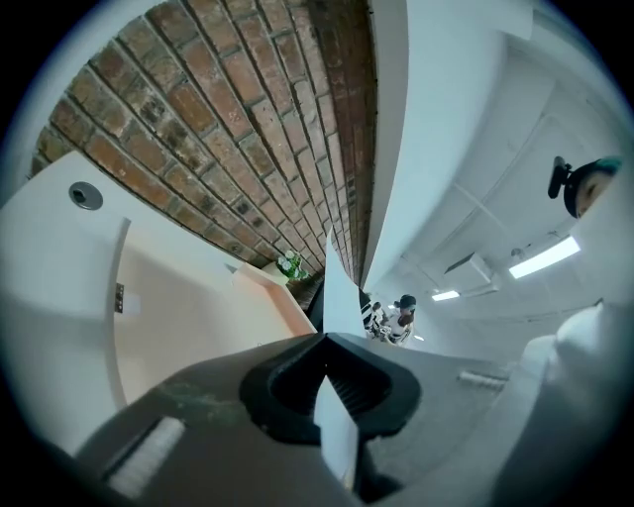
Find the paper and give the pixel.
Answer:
[343, 293]

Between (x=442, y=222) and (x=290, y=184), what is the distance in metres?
2.825

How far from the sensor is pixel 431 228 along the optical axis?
245.0cm

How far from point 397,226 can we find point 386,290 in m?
3.901

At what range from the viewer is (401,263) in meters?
4.150

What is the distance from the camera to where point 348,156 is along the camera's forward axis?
496mm

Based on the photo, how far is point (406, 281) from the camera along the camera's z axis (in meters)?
4.250

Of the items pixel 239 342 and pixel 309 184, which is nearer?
pixel 239 342

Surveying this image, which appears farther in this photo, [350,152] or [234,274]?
[350,152]

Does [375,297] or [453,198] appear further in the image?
[375,297]

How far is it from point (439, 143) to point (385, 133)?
0.438 metres

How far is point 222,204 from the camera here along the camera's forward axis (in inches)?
13.60

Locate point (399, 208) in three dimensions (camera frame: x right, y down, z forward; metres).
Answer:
(0.484, -0.295, 0.828)

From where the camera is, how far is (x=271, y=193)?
1.393ft

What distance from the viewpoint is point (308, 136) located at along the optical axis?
0.354 metres

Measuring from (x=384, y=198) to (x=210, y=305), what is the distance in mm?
771

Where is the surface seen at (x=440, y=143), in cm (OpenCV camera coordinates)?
(62.4, -59.2, 53.9)

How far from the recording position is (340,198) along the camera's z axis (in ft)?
2.148
